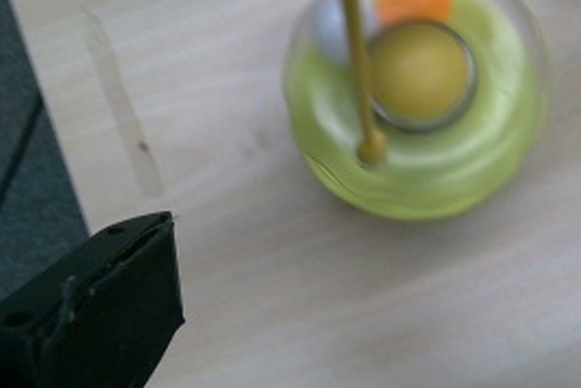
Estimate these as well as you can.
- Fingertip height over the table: 0.086 m
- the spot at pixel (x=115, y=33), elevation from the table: 0.000 m
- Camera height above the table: 0.199 m
